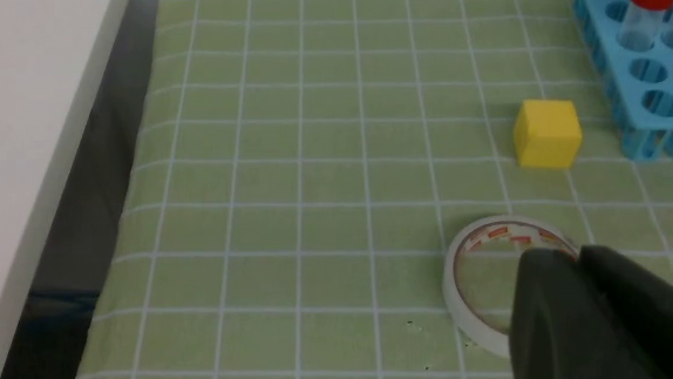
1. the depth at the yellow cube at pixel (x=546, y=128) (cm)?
Approximately 53.2 centimeters.
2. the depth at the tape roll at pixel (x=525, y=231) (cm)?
Approximately 49.7 centimeters.
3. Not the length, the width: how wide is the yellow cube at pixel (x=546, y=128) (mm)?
Approximately 50 millimeters.
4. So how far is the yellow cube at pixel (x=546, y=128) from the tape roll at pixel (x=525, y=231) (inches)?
Approximately 3.3 inches.
